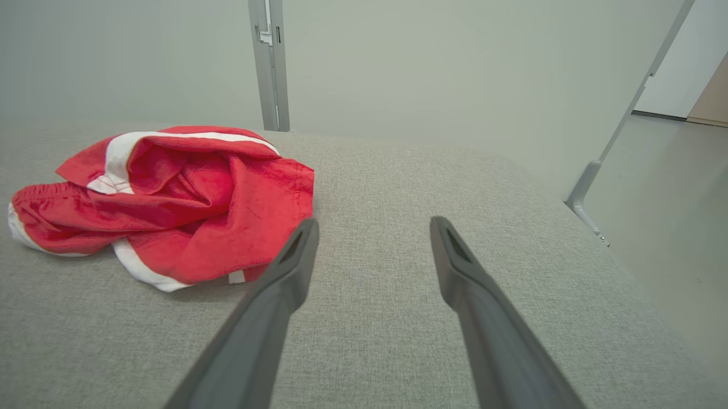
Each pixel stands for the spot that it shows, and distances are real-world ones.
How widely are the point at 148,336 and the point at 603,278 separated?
1.292 ft

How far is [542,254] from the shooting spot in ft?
0.934

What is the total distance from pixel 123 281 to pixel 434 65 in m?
0.755

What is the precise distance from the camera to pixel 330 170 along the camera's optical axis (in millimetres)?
368

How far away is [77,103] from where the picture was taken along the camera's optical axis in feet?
2.447

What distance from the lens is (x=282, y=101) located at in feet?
2.528

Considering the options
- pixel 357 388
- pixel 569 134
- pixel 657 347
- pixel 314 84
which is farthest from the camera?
pixel 569 134

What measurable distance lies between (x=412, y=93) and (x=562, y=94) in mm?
417

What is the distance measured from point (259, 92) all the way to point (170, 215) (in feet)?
2.056

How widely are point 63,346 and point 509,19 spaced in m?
0.909

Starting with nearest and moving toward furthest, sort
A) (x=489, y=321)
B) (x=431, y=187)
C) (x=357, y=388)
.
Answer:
(x=489, y=321)
(x=357, y=388)
(x=431, y=187)

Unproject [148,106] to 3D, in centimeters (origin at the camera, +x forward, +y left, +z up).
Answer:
(75.9, 59.8, 27.0)

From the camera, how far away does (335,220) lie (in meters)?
0.286

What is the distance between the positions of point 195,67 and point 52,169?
50.6cm

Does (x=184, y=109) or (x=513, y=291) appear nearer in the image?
(x=513, y=291)

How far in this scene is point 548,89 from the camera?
2.464 feet

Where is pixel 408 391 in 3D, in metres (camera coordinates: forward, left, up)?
(0.175, -0.028, -0.119)

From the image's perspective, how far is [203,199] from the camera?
0.225 m

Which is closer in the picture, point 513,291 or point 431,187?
point 513,291

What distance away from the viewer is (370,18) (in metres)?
0.659

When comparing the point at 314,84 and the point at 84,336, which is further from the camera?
the point at 314,84

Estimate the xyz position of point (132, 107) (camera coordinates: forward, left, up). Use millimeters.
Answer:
(758, 643, 269)

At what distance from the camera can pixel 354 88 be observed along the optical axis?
75.2cm
